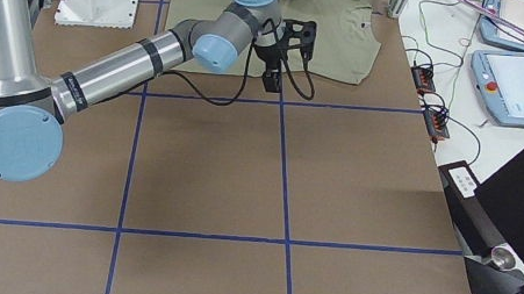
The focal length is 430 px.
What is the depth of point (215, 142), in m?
1.162
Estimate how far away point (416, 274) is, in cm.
96.6
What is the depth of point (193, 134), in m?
1.176
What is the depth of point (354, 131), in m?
1.184
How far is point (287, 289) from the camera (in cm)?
94.8
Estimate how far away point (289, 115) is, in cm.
121.8
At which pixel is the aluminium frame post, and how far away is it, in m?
(394, 2), 1.383 m
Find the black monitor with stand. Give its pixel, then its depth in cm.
(515, 231), 92.6 cm
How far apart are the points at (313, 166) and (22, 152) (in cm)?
75.2
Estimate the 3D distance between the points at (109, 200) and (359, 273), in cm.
60.9
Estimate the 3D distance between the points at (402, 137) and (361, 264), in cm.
38.6
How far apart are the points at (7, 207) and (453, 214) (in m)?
1.113
